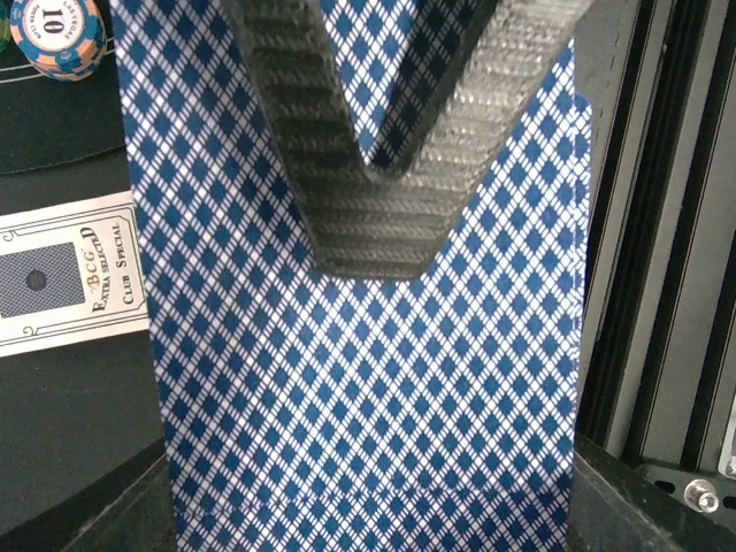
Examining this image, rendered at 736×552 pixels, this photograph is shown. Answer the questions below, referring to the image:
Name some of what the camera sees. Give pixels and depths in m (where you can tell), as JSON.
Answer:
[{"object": "labelled card box", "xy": [69, 270], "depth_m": 0.207}, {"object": "black rail", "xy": [679, 230], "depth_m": 0.228}, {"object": "green chip", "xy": [2, 28]}]

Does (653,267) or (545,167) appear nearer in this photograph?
(545,167)

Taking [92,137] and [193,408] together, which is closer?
[193,408]

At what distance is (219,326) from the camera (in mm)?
64

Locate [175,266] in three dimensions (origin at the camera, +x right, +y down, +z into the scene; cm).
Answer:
(-2.7, -0.2, 6.3)

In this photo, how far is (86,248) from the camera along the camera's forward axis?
207 mm

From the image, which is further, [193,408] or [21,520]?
[21,520]

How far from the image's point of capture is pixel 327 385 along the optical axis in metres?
0.07

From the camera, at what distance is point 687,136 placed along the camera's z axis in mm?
226

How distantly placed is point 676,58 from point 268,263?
264 mm

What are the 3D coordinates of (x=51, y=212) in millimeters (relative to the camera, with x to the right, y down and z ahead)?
(-147, -31, 207)

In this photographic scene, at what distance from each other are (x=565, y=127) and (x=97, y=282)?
212mm

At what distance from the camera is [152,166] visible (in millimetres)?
61

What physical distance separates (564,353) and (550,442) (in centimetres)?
1.4

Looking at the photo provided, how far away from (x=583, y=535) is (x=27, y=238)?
9.57 inches

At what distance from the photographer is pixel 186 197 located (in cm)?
6.2

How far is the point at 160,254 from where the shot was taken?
0.205 feet

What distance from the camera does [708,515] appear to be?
225 mm
